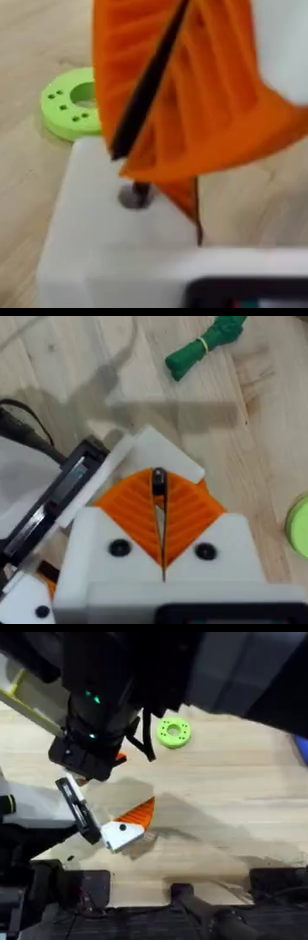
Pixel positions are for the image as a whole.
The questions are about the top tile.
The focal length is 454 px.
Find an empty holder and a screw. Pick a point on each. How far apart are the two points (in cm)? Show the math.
Empty holder: pixel (102, 232), depth: about 11.2 cm
Screw: pixel (134, 195), depth: about 12.8 cm
Difference in the image plane: about 0.8 cm
Depth difference = 12.8 - 11.2 = 1.6 cm
Straight-line distance = sqrt(difference in the image plane^2 + depth difference^2) = sqrt(0.8^2 + 1.6^2) = 1.8 cm
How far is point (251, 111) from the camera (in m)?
0.084
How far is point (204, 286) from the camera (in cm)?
8.4
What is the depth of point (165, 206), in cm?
12.8
